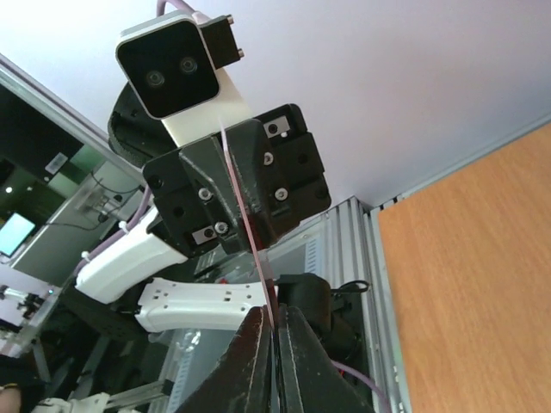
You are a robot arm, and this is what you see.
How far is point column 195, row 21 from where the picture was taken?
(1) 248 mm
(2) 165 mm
(2)
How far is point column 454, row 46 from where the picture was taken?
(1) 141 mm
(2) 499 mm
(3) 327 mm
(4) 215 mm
(2)
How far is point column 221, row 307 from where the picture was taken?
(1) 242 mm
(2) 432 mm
(2)
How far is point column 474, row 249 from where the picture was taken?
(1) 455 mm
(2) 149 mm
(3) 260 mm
(1)
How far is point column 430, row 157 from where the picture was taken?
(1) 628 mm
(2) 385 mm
(1)
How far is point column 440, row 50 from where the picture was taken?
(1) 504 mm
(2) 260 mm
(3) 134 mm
(1)
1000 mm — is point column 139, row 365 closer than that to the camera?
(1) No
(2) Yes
(1)
